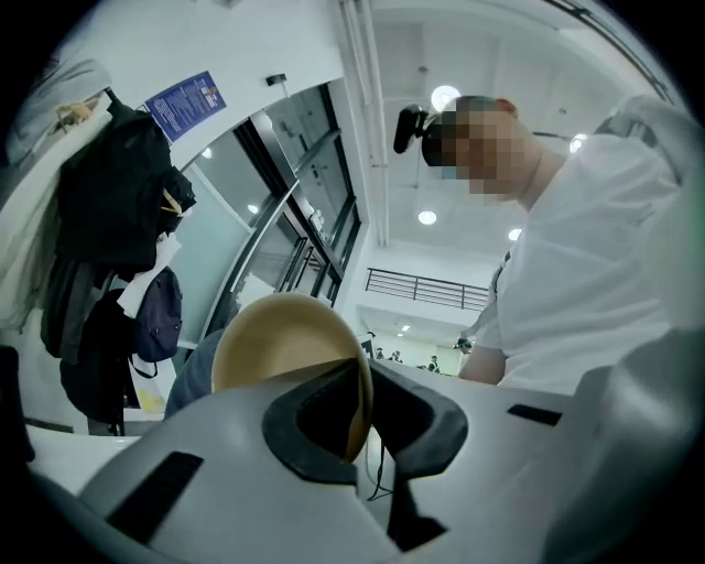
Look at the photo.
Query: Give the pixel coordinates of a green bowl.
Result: The camera can't see the green bowl from here.
